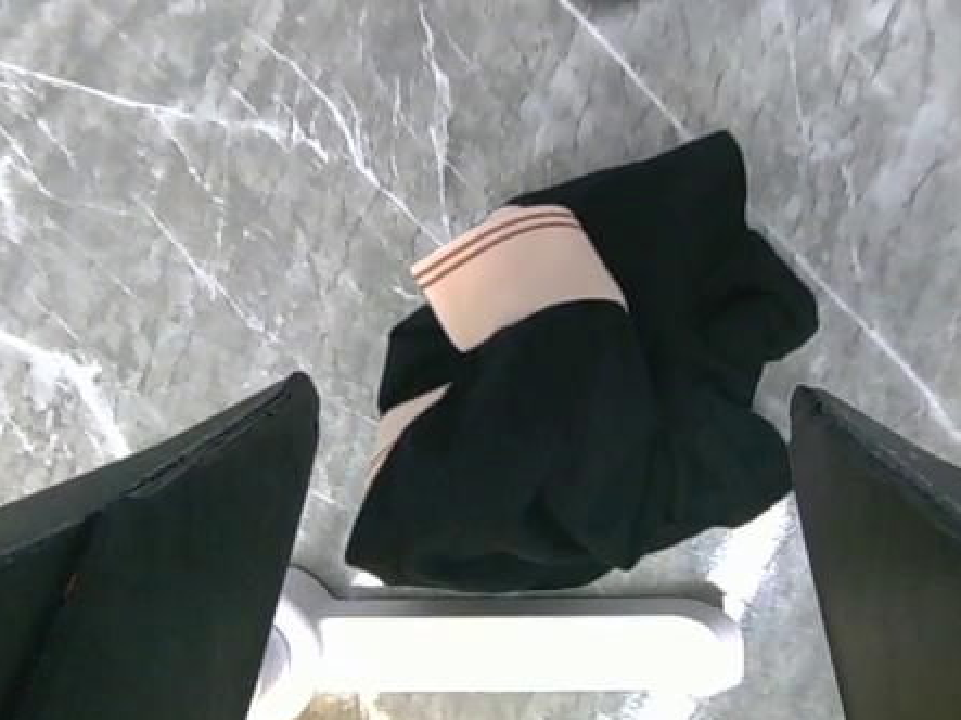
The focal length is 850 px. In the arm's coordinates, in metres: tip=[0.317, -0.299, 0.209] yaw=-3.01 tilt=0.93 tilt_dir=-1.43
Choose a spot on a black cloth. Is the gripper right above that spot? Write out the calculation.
Black cloth: pixel (595, 434)
Going straight down, the gripper lands at: (574, 376)
Gap right in the image ≈ 0.007 m
Gap up in the image ≈ -0.019 m
Image right, in the arm's axes = (cos(yaw), sin(yaw)) = (cos(-3.01), sin(-3.01)) = (-0.991, -0.131)
Image up, in the arm's axes = (-sin(yaw), cos(yaw)) = (0.131, -0.991)
Move = gap right · image right + gap up · image up = 0.007 · (-0.991, -0.131) + (-0.019) · (0.131, -0.991) = (-0.009, 0.018) m
Goal = tip + move = (0.317, -0.299) + (-0.009, 0.018) = (0.308, -0.281) m
Length of the move = √((-0.009)² + 0.018²) = 0.02012 m
Lined up (within 0.02 m)? 0.02012 ≥ 0.02, so no
